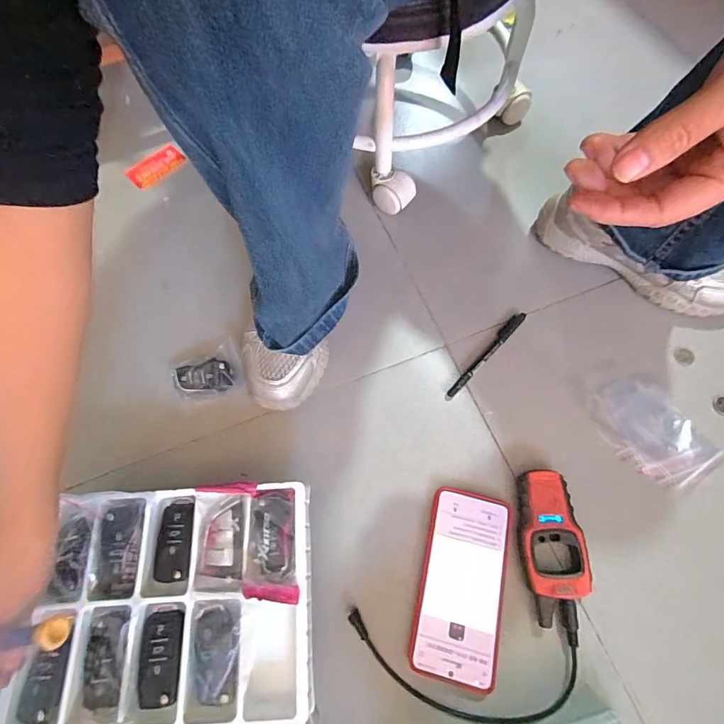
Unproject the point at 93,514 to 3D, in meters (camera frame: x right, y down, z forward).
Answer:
(-0.242, 0.136, 0.364)

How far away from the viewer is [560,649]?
1.249ft

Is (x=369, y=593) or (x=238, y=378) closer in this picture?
(x=369, y=593)

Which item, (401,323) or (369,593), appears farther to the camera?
(401,323)

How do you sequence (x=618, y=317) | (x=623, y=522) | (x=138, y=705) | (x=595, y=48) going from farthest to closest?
(x=595, y=48) > (x=618, y=317) > (x=623, y=522) > (x=138, y=705)

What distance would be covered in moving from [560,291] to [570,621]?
0.360 metres

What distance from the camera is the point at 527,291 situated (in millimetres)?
521

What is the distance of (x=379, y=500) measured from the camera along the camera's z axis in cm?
44.1

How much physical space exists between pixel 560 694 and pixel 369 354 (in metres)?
0.366

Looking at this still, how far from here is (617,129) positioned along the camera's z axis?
27.18 inches

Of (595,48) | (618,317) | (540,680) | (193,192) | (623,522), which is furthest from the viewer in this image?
(595,48)

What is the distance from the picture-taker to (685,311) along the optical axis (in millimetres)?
487

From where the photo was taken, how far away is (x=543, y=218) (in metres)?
0.519

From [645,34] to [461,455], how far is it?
29.87 inches

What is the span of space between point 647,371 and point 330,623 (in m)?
0.441

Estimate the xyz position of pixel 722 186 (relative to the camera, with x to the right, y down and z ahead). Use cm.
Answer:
(15.7, -7.7, 18.0)

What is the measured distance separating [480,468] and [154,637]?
13.05 inches

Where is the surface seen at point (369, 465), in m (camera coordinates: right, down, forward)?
(0.007, 0.114, 0.456)

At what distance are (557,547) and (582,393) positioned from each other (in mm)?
171

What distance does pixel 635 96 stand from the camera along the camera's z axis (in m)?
0.676

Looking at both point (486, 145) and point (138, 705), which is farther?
point (486, 145)

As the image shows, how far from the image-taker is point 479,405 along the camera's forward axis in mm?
468

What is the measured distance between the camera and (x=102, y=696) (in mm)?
318
